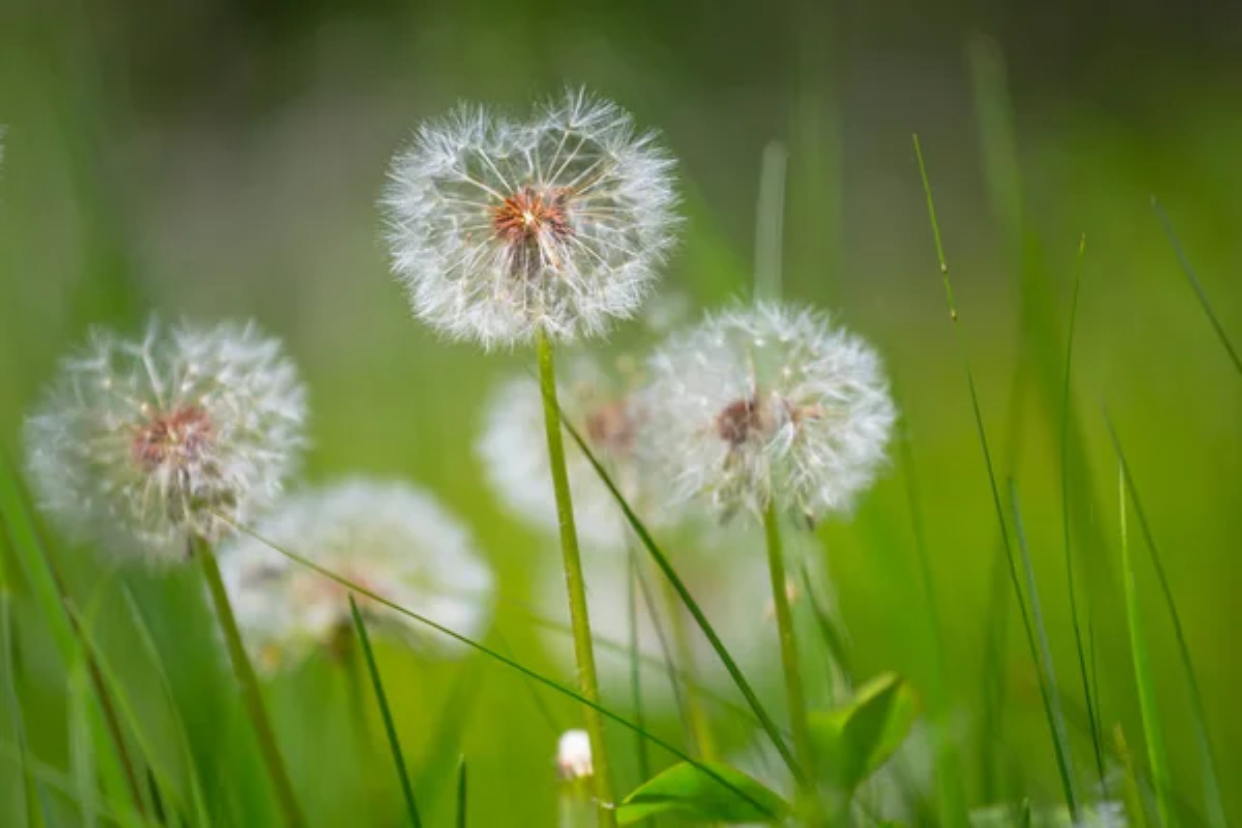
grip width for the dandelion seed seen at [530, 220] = 4.5 centimeters.
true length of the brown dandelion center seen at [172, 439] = 1.4 centimeters.
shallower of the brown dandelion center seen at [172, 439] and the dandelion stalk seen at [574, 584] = The dandelion stalk.
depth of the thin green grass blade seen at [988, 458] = 32.0 centimeters.
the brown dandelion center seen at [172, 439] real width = 1.0 centimeters.
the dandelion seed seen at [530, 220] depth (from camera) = 35.6 centimeters.
